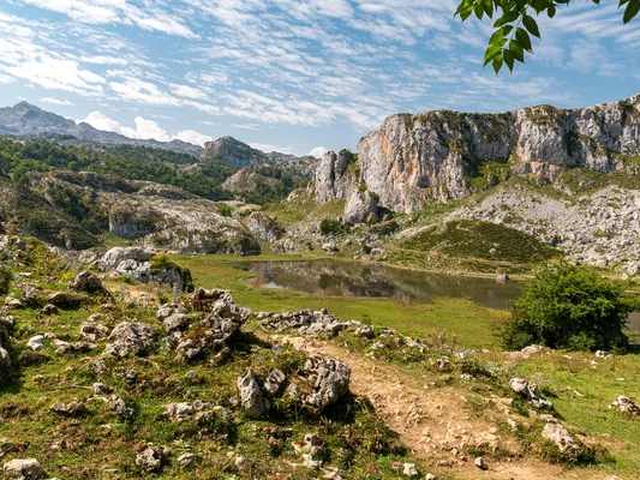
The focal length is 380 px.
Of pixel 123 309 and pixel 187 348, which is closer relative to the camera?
pixel 187 348

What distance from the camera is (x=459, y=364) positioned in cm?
1763

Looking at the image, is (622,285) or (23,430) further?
(622,285)

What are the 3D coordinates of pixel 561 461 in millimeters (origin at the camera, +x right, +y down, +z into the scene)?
(7349, 6769, 11754)

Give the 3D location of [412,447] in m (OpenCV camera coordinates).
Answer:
(2.89, 6.52, 12.01)

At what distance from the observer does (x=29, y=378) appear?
36.8ft

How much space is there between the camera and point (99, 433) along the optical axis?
9325mm

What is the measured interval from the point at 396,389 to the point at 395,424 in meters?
2.01

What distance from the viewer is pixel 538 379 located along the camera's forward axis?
70.2 ft

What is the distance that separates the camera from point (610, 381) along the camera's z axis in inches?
911

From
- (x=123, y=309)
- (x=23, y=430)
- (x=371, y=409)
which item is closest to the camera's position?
(x=23, y=430)

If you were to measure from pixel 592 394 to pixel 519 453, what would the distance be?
11.4 m

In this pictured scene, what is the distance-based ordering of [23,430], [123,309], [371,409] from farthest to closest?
[123,309] > [371,409] > [23,430]

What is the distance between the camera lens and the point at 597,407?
57.9ft

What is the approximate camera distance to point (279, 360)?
1439 cm

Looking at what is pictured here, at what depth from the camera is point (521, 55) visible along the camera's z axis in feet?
13.8

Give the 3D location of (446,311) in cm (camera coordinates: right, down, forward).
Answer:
(2075, 1186, 6323)

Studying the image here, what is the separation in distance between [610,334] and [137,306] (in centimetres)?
3786

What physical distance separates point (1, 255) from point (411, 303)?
219ft

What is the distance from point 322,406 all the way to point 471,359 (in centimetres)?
985

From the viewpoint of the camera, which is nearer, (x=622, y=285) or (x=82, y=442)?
(x=82, y=442)

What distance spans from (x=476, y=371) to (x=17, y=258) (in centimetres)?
2995

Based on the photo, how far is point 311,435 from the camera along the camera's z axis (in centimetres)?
1086
